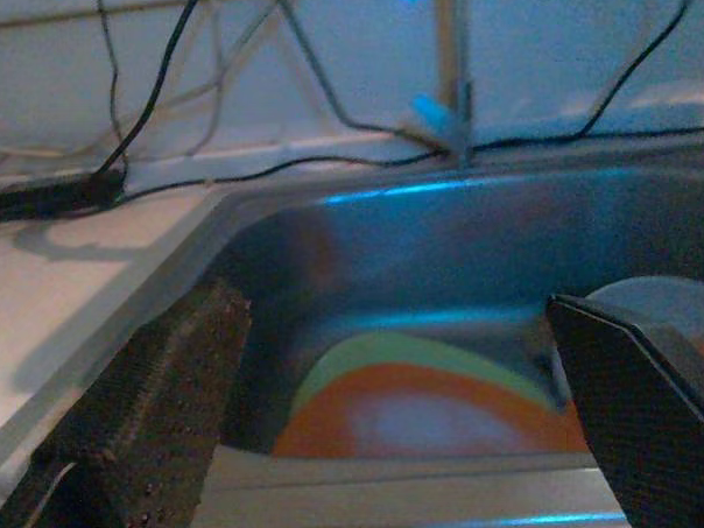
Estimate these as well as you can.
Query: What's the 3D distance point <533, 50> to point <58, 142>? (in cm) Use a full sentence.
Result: Taking depth into account, point <533, 50> and point <58, 142> are 56.0cm apart.
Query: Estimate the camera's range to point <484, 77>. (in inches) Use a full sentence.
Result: The distance from the camera to point <484, 77> is 21.0in.
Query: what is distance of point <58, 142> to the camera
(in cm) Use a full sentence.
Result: Point <58, 142> sits 56.6cm from the camera.
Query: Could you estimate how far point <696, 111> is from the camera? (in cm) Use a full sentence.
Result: The camera is separated from point <696, 111> by 53.5cm.
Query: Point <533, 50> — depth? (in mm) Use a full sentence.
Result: The distance from the camera to point <533, 50> is 516mm.
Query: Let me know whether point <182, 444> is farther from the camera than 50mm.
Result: yes
